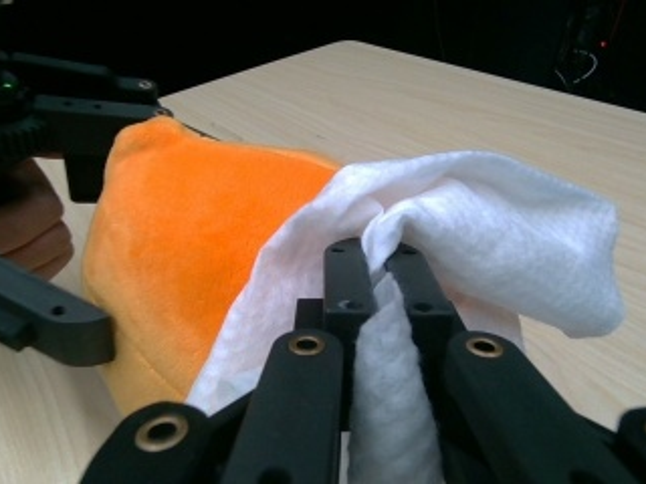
- How much more distant from the viewpoint is the spot at pixel column 89, row 436 than the spot at pixel column 388, row 341?
- 130 millimeters.
- I need to know which is nearer the camera, the spot at pixel column 459, row 347 or the spot at pixel column 598, row 245.
- The spot at pixel column 459, row 347.
- Who is nearer to the camera, the spot at pixel column 23, row 438 or the spot at pixel column 332, row 63?
- The spot at pixel column 23, row 438.
